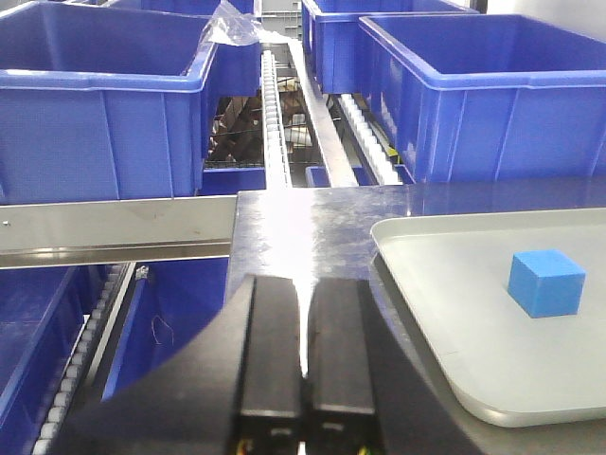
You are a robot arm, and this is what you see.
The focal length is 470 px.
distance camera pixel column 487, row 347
31.8 cm
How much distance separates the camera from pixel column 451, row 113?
58.8 cm
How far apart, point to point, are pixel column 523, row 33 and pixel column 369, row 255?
74.8 cm
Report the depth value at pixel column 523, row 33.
94.2 cm
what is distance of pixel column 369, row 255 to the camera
43.6 cm
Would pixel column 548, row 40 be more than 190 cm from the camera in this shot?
no
